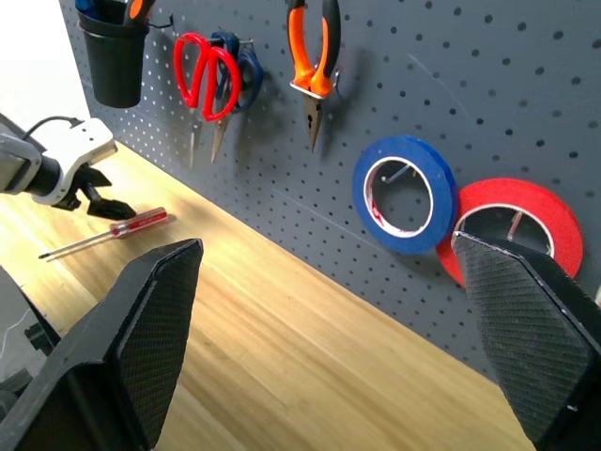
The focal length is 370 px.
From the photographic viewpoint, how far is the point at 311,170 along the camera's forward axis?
0.46 m

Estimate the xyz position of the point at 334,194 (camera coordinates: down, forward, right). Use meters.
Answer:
(-0.038, 0.456, 0.047)

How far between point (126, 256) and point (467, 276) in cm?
50.2

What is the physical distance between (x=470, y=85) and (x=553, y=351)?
291 millimetres

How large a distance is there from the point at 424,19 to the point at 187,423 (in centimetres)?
42.3

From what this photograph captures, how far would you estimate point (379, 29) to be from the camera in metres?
0.33

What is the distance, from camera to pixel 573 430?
0.06 m

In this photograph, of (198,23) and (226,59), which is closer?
(226,59)

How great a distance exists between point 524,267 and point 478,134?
27.9cm

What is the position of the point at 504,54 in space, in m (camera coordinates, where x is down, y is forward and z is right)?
(-0.129, 0.279, 0.158)

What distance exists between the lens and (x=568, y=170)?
0.29 m

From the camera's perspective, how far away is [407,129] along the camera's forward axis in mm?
353

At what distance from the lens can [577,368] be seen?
0.06m

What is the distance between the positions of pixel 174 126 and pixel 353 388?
0.48 metres

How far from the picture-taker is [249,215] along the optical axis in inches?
23.28

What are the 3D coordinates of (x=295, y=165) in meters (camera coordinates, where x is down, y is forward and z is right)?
(-0.076, 0.475, -0.002)

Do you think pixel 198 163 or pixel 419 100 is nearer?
pixel 419 100

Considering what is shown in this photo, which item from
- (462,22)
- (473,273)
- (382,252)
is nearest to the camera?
(473,273)

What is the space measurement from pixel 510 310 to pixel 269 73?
405 millimetres

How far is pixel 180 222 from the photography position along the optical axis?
0.57 meters

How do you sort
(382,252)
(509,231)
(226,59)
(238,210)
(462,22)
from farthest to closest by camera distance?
(238,210), (382,252), (226,59), (509,231), (462,22)

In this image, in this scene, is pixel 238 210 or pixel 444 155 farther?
pixel 238 210

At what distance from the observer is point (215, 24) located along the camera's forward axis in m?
0.45
